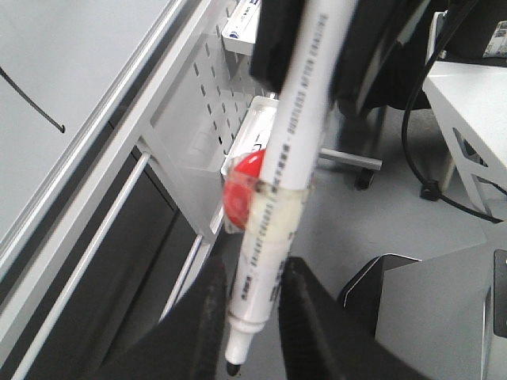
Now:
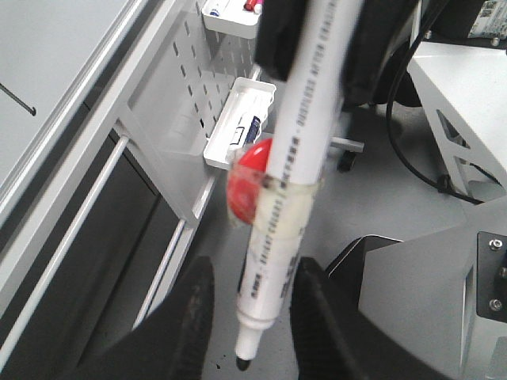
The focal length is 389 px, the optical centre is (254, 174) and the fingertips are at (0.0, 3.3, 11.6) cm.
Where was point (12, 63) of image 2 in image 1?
[44, 84]
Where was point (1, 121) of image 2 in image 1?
[33, 138]
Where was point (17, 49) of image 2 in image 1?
[49, 71]
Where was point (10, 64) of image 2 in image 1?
[42, 84]
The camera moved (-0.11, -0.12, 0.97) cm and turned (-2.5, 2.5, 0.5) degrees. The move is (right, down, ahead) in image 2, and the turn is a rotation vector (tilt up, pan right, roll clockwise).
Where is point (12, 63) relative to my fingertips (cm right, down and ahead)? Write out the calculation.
Same point in image 1: (44, 84)
Lens distortion: small
Corrected for the turn = (44, 84) rotated by (2.5, -2.5, -0.5) degrees = (18, 65)
Disparity in x = 18 - 12 = 6 px, too small to triangulate
Depth by eye ≈ 28.2 cm
Right of the camera ≈ -17.3 cm
Down from the camera ≈ -7.9 cm
From the fingertips = (right, down, depth) - fingertips = (-17.3, -7.9, 28.2) - (0.0, 3.3, 11.6) = (-17.3, -11.2, 16.6) cm
Between the fingers? no
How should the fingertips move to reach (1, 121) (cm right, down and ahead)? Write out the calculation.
Same point in image 1: (33, 138)
Lens distortion: small
Corrected for the turn = (33, 138) rotated by (2.5, -2.5, -0.5) degrees = (8, 122)
Disparity in x = 8 - 1 = 7 px, too small to triangulate
Depth by eye ≈ 28.5 cm
Right of the camera ≈ -18.3 cm
Down from the camera ≈ -3.8 cm
From the fingertips = (right, down, depth) - fingertips = (-18.3, -3.8, 28.5) - (0.0, 3.3, 11.6) = (-18.3, -7.1, 16.9) cm
Between the fingers? no
